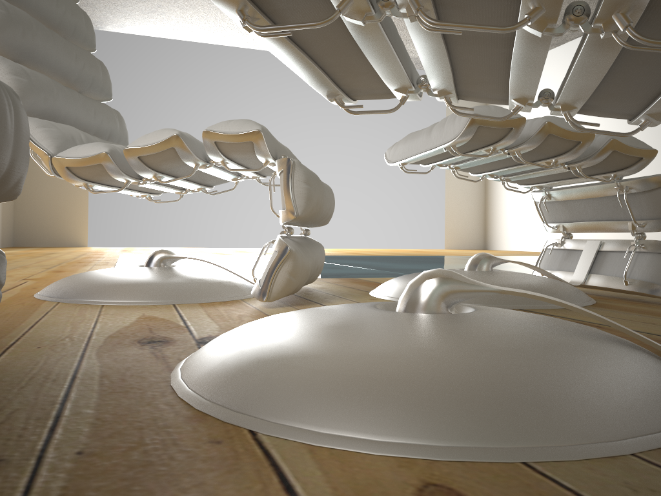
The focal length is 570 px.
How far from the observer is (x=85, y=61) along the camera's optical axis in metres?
1.55

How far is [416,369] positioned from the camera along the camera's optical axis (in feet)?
1.46

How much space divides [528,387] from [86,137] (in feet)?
3.91

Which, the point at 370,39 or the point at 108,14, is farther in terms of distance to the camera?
the point at 108,14

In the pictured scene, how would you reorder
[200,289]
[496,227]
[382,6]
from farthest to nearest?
1. [496,227]
2. [200,289]
3. [382,6]

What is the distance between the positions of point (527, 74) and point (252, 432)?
0.47 metres

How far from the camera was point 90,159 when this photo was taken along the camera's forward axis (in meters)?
1.17

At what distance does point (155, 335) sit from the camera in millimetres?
818

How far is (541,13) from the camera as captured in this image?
0.45 m

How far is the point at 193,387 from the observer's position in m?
0.51

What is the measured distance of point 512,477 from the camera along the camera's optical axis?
35 cm

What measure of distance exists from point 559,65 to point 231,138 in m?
6.58

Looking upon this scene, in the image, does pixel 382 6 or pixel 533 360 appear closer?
pixel 533 360

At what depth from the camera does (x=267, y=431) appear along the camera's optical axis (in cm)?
41

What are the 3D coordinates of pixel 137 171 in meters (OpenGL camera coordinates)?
(-0.41, 0.13, -1.21)

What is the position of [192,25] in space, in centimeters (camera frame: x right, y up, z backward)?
(-151, 225, -628)

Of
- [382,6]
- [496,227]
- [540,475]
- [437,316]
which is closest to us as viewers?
[540,475]

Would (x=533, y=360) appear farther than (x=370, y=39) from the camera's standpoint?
No

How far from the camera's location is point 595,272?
1489 mm

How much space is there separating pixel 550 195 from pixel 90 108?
4.23ft

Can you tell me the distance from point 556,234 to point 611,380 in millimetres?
6796

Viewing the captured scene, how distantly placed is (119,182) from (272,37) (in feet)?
2.95

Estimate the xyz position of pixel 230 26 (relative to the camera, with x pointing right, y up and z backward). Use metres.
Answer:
(-1.10, 2.25, -6.28)
